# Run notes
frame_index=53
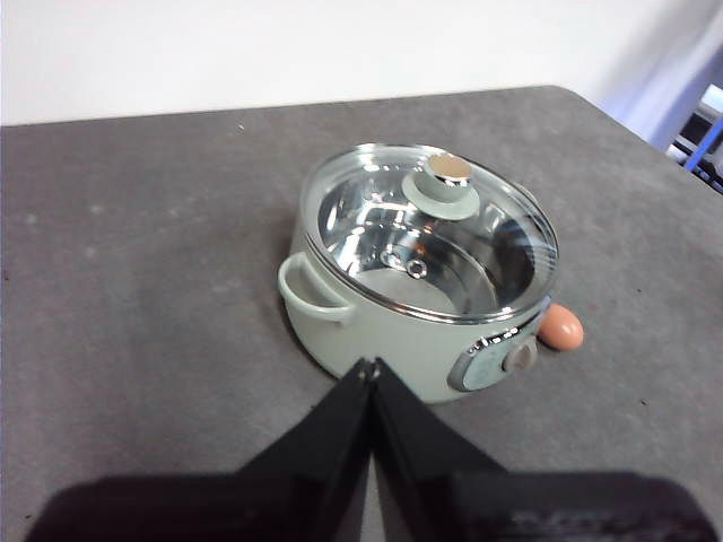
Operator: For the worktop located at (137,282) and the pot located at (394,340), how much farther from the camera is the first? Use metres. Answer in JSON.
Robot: {"result_m": 0.127}
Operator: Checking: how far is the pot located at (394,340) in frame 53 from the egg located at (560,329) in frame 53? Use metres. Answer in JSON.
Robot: {"result_m": 0.236}
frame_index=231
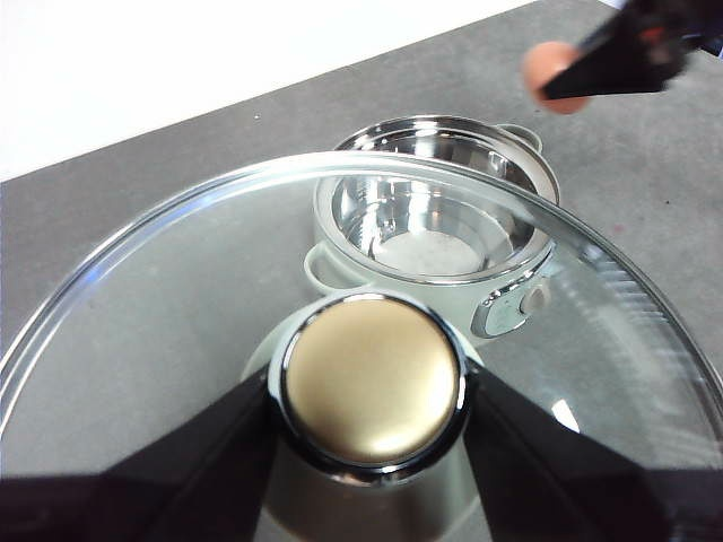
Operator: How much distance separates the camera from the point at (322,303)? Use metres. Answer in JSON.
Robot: {"result_m": 0.115}
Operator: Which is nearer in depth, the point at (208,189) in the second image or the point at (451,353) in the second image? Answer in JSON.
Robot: {"result": "point at (451,353) in the second image"}
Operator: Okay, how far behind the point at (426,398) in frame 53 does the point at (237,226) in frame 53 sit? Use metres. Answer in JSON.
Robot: {"result_m": 0.167}
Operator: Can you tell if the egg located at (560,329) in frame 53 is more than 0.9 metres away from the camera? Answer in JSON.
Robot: {"result": false}
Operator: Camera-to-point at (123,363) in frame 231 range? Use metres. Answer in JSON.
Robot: {"result_m": 0.533}
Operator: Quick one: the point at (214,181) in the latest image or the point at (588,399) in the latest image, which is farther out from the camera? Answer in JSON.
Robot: {"result": "point at (588,399) in the latest image"}
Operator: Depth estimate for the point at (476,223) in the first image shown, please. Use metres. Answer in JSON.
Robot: {"result_m": 0.525}
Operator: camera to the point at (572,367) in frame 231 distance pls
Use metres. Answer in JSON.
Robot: {"result_m": 0.511}
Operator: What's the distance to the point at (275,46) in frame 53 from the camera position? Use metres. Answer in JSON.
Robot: {"result_m": 0.765}
